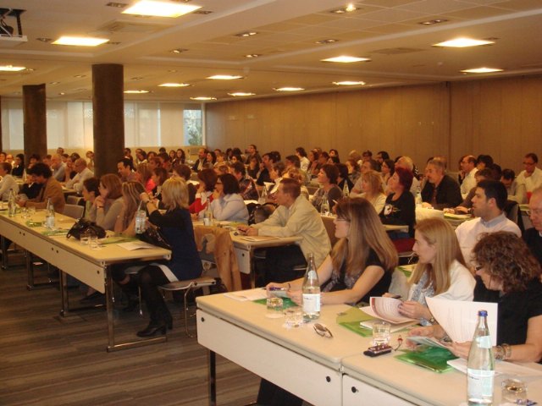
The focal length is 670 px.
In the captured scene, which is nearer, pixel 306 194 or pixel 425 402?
pixel 425 402

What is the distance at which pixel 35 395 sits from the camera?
4.94m

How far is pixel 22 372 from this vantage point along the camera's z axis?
541cm

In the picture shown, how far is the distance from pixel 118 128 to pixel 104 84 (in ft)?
2.75

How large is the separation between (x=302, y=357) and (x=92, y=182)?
5.35m

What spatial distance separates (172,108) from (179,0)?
2093 cm

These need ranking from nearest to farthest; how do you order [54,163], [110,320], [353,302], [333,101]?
1. [353,302]
2. [110,320]
3. [54,163]
4. [333,101]

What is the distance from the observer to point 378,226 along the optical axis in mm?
4250

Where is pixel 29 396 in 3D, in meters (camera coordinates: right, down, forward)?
(-1.78, 1.42, 4.92)

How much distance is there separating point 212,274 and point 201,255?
0.63m

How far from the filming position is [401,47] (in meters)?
10.6

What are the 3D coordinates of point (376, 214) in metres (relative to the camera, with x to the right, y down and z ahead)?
(0.67, 0.07, 4.28)

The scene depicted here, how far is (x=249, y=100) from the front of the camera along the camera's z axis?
82.0 feet

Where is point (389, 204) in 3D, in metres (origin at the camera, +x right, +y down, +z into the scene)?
(1.40, 0.01, 7.89)

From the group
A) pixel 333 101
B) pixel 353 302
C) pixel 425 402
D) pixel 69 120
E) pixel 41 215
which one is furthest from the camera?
pixel 69 120

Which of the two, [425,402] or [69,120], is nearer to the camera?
[425,402]

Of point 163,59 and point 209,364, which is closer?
point 209,364

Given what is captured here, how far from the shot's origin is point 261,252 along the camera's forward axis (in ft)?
24.8

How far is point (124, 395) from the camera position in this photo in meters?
4.90

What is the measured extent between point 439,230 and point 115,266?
3811 mm

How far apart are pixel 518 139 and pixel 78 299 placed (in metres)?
12.0

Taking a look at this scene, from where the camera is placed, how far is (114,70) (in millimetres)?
12180

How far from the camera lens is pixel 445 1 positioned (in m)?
7.02
